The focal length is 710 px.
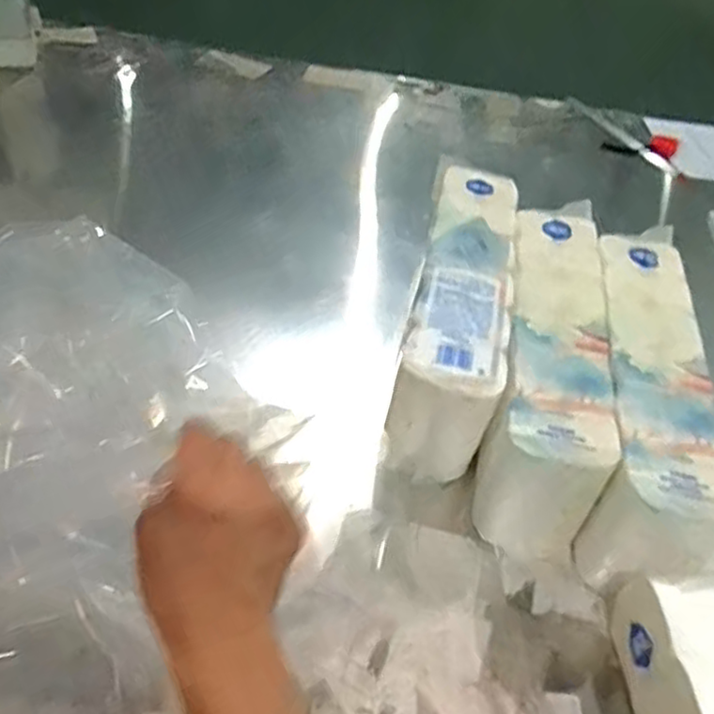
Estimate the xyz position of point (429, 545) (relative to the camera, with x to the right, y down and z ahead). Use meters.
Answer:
(0.066, 0.172, 0.650)

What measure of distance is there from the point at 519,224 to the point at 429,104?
60.5 centimetres

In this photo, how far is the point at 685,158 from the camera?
4.112ft

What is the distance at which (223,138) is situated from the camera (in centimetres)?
118.5

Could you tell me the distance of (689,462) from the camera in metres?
0.575

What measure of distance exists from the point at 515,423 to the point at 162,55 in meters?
1.110

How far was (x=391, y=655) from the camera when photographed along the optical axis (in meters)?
0.572

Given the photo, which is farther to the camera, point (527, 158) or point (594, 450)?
point (527, 158)

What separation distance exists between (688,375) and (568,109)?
34.44 inches

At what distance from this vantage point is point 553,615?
24.15 inches

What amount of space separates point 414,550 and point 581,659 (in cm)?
16.1

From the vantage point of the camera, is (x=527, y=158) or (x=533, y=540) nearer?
(x=533, y=540)

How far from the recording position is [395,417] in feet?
2.211

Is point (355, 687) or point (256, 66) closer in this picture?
point (355, 687)

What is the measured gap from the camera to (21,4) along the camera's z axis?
1.156m

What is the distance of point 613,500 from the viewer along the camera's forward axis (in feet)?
1.927

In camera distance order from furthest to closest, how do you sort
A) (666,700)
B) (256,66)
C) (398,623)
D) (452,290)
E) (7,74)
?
(256,66)
(7,74)
(452,290)
(398,623)
(666,700)

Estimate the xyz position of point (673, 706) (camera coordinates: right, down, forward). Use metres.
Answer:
(0.223, 0.247, 0.504)

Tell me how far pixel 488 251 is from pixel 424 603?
14.64 inches

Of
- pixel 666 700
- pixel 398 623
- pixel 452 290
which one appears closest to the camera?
pixel 666 700

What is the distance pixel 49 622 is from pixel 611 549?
45.5 centimetres

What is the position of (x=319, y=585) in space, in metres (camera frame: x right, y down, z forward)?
(-0.031, 0.194, 0.605)

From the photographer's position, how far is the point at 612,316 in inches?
28.17
